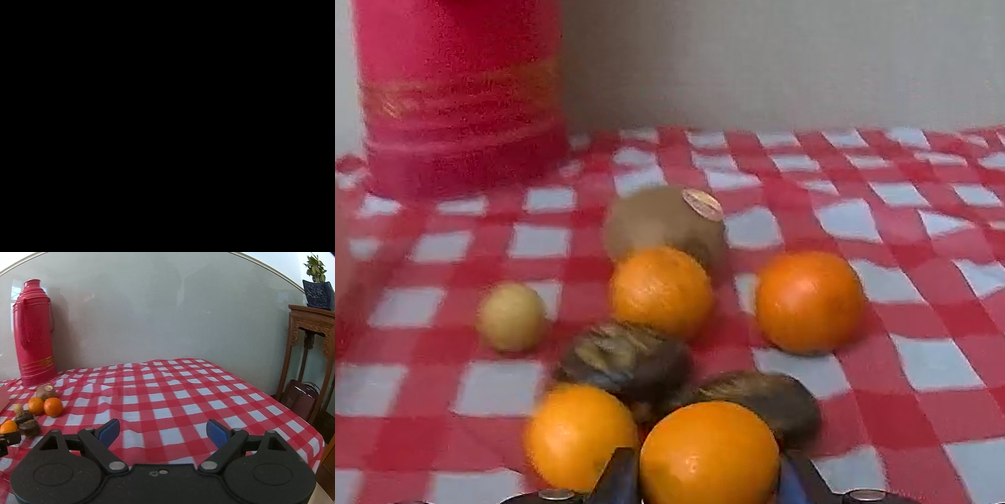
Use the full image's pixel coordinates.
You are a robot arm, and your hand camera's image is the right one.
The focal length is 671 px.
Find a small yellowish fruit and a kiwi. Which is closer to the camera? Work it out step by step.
Small yellowish fruit: at (512, 316), depth ~ 24.2 cm
Kiwi: at (664, 222), depth ~ 27.8 cm
Compare the depths: 24.2 < 27.8
Closer to the camera: small yellowish fruit
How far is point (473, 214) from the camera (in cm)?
37.2
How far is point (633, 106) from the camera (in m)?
0.528
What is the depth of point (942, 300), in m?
0.289
